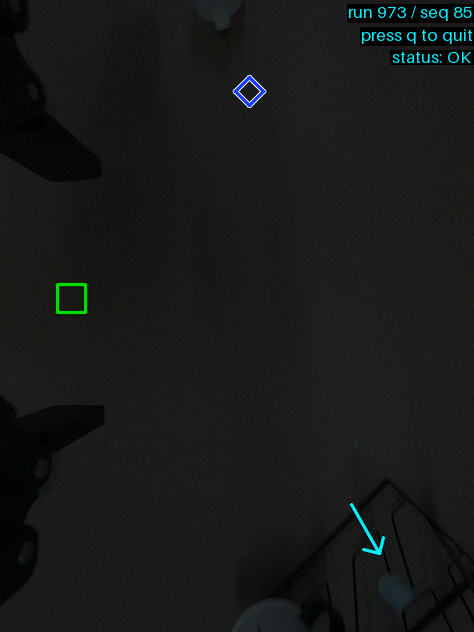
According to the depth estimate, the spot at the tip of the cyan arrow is 0.439 meters from the camera.
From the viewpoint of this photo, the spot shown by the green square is 0.556 meters away.
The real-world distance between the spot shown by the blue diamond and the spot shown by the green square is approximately 0.384 meters.
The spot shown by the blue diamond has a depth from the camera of 0.517 meters.
